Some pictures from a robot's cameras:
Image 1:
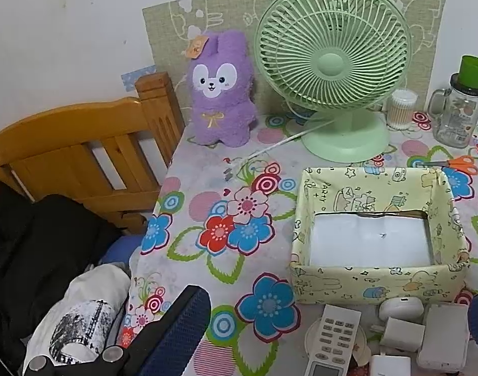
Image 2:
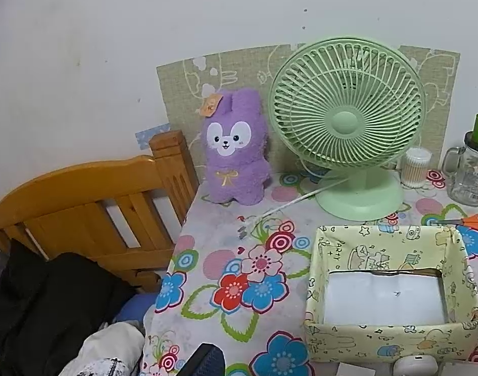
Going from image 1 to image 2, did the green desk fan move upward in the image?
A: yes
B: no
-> B
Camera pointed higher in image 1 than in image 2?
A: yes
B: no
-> B
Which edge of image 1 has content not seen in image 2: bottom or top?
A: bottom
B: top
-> A
